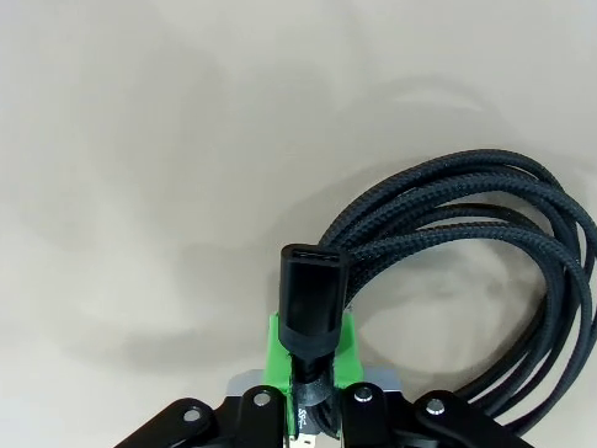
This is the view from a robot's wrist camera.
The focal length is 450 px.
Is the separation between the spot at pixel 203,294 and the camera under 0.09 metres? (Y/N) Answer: N
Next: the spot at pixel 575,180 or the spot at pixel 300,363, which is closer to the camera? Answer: The spot at pixel 300,363
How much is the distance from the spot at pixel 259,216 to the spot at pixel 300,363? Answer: About 0.05 metres
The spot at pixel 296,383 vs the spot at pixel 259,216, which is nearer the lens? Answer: The spot at pixel 296,383
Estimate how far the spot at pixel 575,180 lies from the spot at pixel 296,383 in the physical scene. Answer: About 0.13 metres
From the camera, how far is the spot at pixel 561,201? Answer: About 0.13 metres
